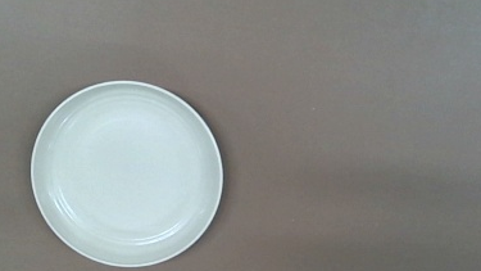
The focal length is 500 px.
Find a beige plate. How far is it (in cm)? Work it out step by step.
Position in the image: (126, 175)
Edge pixels: (31, 174), (223, 174)
Size in the image = 223 - 31 = 192 px
Real size ≈ 20.0 cm
Distance = focal length × real size / size in the image = 500 × 20.0 / 192 = 52.1 cm
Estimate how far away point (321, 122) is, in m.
0.521
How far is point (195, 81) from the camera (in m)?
0.514
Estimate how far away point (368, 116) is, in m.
0.519
